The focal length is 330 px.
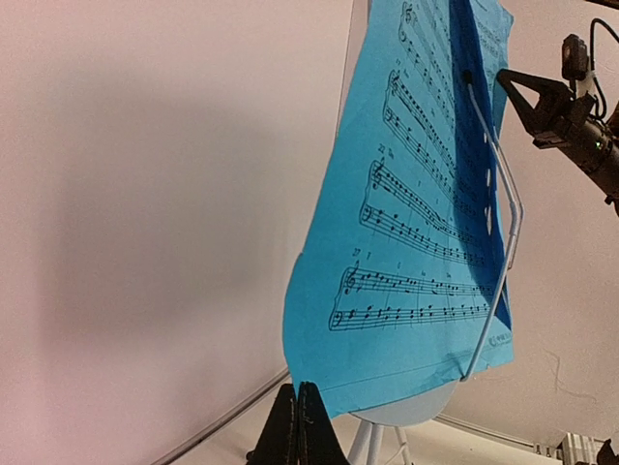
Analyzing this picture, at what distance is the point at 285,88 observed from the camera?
1.794ft

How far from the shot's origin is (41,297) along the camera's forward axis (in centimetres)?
27.5

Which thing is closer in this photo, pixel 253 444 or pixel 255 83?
pixel 255 83

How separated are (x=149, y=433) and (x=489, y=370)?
70.2 centimetres

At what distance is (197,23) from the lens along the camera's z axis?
0.362m

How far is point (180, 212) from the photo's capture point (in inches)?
16.87

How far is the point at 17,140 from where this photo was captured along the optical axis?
0.739 feet

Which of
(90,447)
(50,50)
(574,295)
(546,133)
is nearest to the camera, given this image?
(50,50)

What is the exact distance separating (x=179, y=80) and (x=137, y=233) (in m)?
0.199

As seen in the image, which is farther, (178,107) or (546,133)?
(178,107)

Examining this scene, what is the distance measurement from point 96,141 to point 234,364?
19.32 inches

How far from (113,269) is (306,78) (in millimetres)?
473

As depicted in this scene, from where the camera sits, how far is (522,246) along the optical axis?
551mm

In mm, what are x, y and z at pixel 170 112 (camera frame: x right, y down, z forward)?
(-162, -142, 375)

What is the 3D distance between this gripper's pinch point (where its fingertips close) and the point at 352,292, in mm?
48

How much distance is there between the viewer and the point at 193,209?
0.448 m

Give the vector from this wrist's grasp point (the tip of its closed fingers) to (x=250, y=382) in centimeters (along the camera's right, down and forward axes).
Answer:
(-11.2, 29.4, 58.4)

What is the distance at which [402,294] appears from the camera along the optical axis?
150 mm

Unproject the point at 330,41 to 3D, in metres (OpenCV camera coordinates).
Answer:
(0.063, -0.392, 0.621)

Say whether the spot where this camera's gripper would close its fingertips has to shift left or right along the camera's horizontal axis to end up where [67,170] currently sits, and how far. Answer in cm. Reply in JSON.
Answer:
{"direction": "left", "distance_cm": 24.2}

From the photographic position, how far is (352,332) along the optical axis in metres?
0.126

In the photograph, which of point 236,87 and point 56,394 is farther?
point 236,87

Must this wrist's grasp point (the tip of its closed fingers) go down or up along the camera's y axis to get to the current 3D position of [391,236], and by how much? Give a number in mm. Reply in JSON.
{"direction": "up", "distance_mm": 48}

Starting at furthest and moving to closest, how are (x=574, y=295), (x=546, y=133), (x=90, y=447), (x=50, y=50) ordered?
(x=574, y=295)
(x=90, y=447)
(x=546, y=133)
(x=50, y=50)

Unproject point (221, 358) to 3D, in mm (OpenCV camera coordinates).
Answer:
(-147, 248, 575)

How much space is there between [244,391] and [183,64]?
0.647 meters

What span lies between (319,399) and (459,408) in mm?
789
